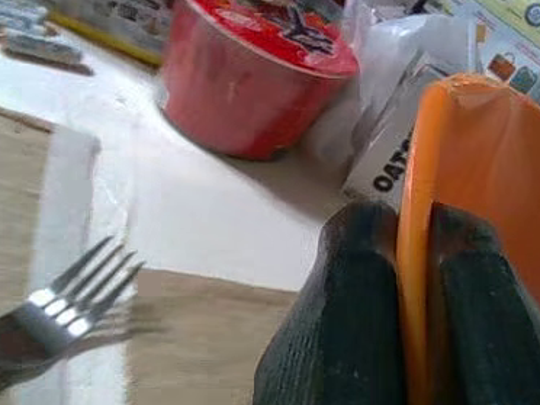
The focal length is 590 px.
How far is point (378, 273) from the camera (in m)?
0.072
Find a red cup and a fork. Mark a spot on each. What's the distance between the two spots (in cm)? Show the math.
Red cup: pixel (253, 66), depth ≈ 31.7 cm
Fork: pixel (29, 327), depth ≈ 21.5 cm
Difference in the image plane ≈ 13.3 cm
Depth difference = 31.7 − 21.5 = 10.2 cm
Distance = √(difference in the image plane² + depth difference²) = √(13.3² + 10.2²) = 16.8 cm
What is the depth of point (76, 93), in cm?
34.1
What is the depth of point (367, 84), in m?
0.352
